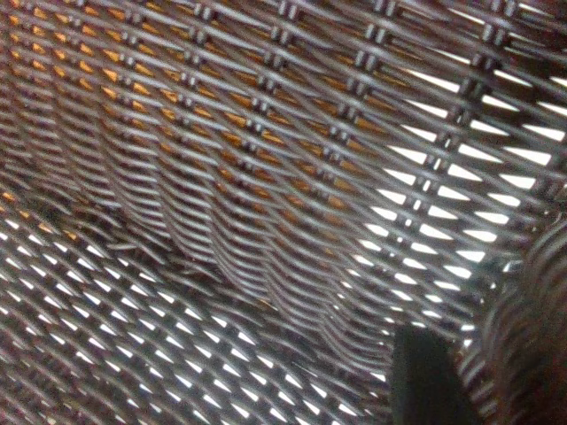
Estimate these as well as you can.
**Question:** Estimate the camera's range to point [562, 410]. Tell me briefly.
**Answer:** Measured from the camera, point [562, 410] is 11.6 cm away.

